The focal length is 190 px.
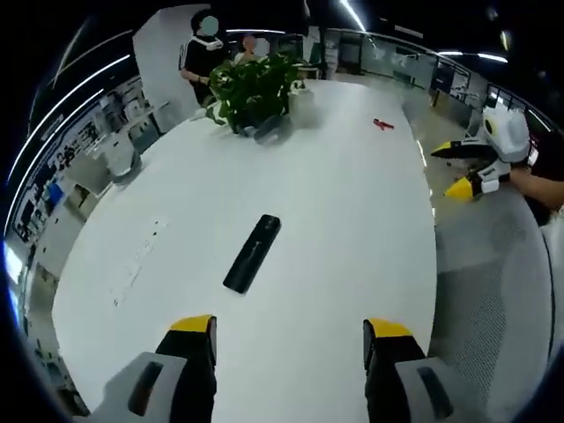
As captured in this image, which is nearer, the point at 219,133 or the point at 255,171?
the point at 255,171

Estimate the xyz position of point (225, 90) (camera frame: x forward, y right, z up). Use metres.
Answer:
(0.452, -0.214, 0.436)

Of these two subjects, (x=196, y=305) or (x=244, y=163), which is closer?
(x=196, y=305)

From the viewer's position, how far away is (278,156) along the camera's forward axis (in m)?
0.482

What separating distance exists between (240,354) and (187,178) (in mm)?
468

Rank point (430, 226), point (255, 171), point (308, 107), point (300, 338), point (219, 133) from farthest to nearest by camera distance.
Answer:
point (219, 133) → point (308, 107) → point (255, 171) → point (430, 226) → point (300, 338)

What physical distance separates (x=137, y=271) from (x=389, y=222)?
55.1 cm

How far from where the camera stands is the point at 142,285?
0.934ft

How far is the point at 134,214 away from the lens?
1.338 ft

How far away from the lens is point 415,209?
13.78 inches

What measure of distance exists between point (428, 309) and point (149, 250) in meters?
0.572

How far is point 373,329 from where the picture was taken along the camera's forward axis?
8.5 cm

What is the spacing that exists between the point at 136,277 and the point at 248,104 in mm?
577

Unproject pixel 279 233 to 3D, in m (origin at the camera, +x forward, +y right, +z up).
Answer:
(0.338, -0.022, -0.014)

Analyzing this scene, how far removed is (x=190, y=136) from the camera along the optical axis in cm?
65.2

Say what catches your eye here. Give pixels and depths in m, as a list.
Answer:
- white oval table (335, 229): 0.335 m
- paper strip (137, 260): 0.319 m
- black remote control (253, 253): 0.306 m
- leafy potted plant (256, 88): 0.461 m

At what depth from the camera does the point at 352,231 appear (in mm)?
331

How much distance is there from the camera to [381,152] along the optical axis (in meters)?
0.480
